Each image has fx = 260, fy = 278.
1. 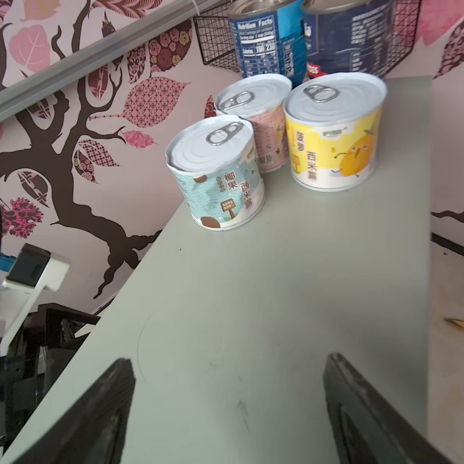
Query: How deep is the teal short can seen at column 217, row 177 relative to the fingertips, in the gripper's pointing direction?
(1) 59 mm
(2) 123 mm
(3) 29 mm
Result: 2
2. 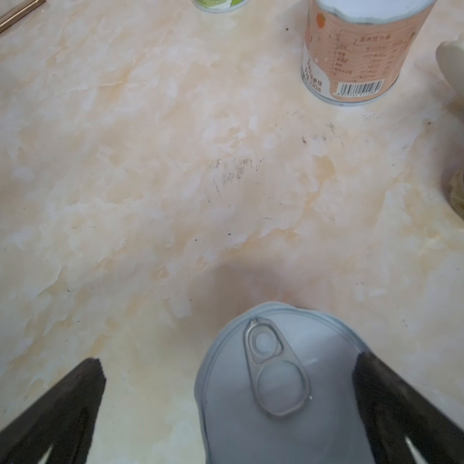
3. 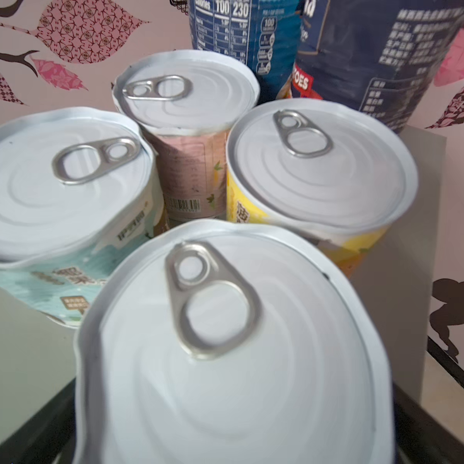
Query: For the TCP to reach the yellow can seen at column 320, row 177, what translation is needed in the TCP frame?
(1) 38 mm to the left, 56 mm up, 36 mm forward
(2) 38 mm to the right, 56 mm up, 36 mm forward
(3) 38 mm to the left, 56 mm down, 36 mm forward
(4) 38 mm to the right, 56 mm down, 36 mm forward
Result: 2
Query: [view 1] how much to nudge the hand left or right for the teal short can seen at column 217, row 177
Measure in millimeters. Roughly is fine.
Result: 5 mm to the left.
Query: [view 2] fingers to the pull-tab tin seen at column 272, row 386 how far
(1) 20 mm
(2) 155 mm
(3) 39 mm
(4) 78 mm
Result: 1
